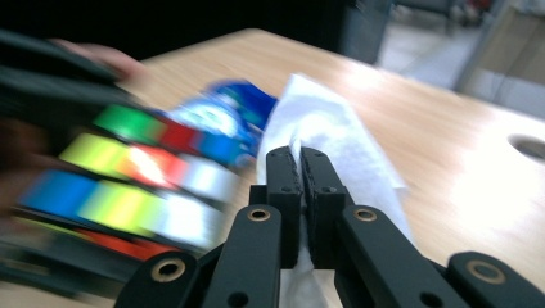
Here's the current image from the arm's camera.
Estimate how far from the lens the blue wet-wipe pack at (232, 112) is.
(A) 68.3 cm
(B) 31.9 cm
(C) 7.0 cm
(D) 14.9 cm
B
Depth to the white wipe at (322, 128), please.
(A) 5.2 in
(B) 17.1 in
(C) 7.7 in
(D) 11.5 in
A
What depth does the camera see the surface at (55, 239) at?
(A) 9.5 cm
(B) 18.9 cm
A
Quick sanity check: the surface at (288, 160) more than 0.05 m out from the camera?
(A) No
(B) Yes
B
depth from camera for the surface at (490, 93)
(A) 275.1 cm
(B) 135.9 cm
B
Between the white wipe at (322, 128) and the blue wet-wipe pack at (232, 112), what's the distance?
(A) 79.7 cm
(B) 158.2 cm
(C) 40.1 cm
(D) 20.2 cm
D
